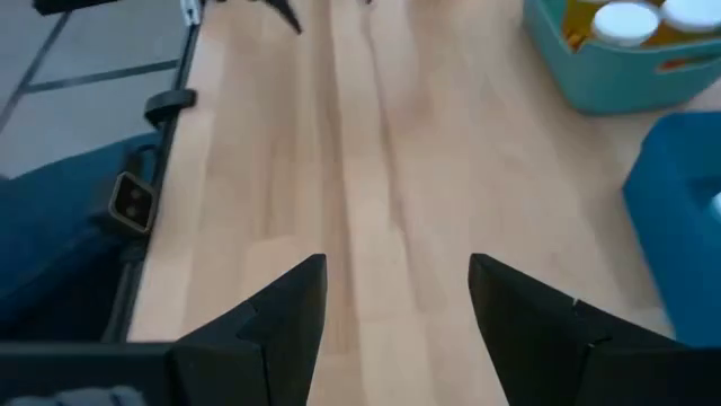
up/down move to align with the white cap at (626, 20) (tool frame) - Up by 92 millimetres.
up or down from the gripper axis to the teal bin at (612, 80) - Up.
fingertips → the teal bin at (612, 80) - 285 millimetres.
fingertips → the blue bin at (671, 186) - 213 millimetres.
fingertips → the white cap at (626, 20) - 316 millimetres.
